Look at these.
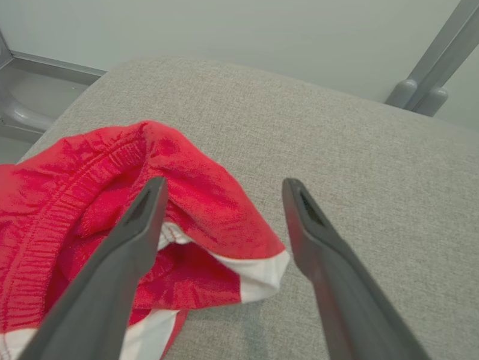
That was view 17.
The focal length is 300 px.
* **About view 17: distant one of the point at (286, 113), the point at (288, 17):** The point at (288, 17).
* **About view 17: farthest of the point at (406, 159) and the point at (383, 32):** The point at (383, 32).
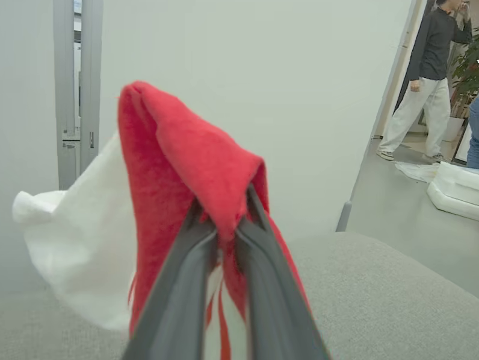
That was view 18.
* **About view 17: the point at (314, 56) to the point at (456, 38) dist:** 0.244 m.
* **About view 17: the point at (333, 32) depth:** 0.562 m.
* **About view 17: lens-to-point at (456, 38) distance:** 0.525 m.
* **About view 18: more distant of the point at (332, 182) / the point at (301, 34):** The point at (332, 182).
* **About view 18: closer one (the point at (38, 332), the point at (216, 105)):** The point at (38, 332).
